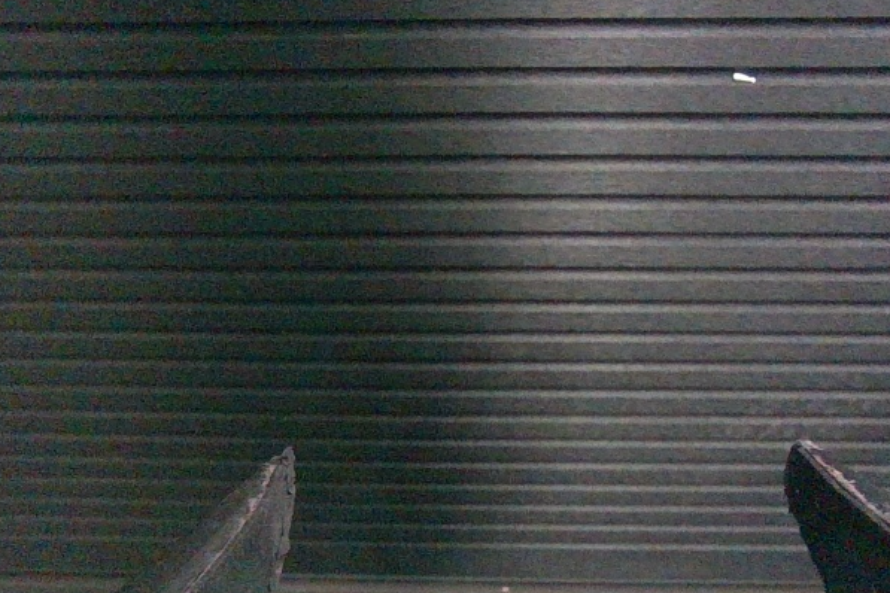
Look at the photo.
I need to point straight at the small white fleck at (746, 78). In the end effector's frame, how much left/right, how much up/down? It's 123 mm right and 31 mm up in the gripper's frame.
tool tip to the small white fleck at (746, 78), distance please 284 mm, roughly.
